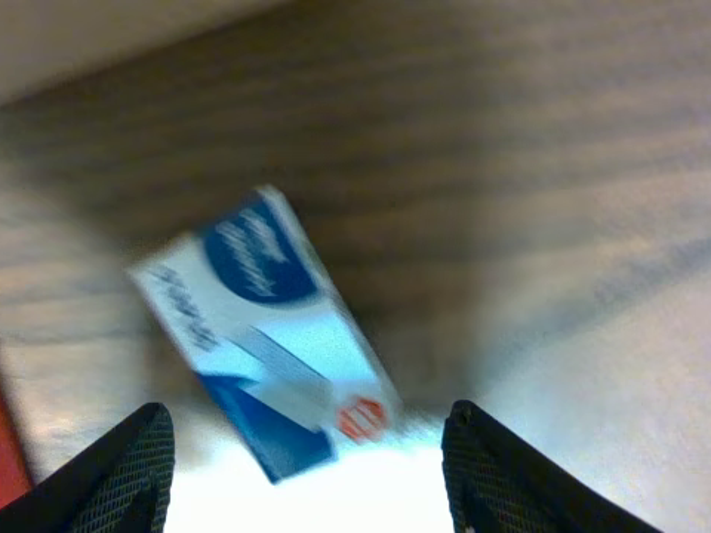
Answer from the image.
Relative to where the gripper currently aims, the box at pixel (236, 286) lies one centimetre to the left and three centimetres up.
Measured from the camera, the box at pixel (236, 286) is nine centimetres away.
